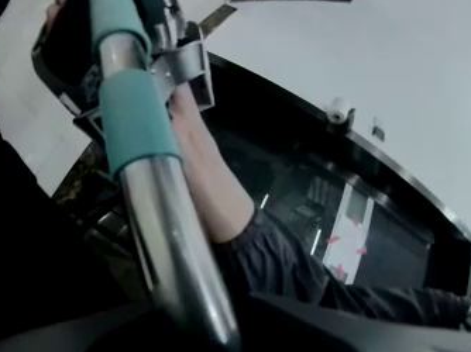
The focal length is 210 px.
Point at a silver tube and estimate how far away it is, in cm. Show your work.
Pixel: (182, 272)
Endpoints: (144, 272), (209, 249)
Apparent size = √((209 − 144)² + (272 − 249)²) = 69 px
Physical size ≈ 2.8 cm
Distance = focal length × physical size ÷ apparent size = 210 × 2.8 ÷ 69 = 8.5 cm
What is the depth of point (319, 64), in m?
1.08
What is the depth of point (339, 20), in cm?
120.6
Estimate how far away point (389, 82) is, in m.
1.11
